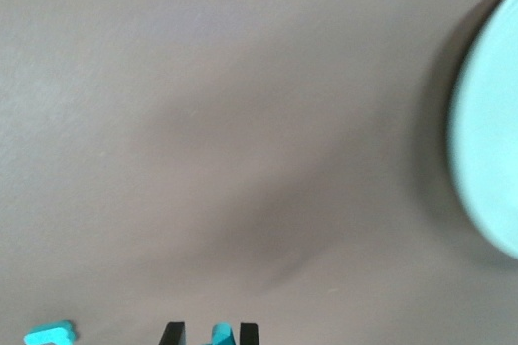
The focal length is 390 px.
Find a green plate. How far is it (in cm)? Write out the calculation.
Pixel: (514, 135)
Endpoints: (501, 1), (501, 250)
Span in the image = 250 - 1 = 249 px
Actual span ≈ 14.3 cm
Depth = focal length × actual span / span in the image = 390 × 14.3 / 249 = 22.4 cm
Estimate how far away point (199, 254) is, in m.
0.24
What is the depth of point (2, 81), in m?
0.20
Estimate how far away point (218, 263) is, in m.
0.24
